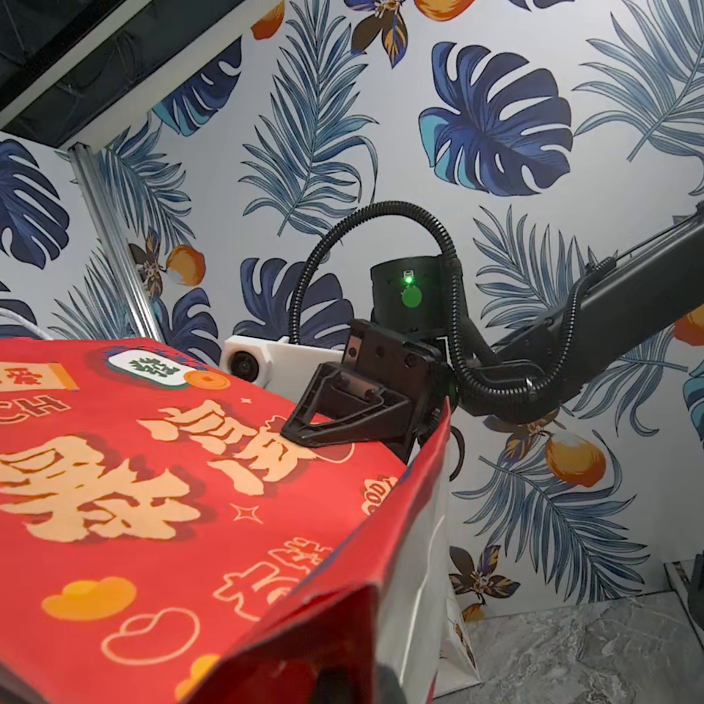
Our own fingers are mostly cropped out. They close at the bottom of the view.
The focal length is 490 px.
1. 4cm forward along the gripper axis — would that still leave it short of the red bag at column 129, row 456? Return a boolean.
true
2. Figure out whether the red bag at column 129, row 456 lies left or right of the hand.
left
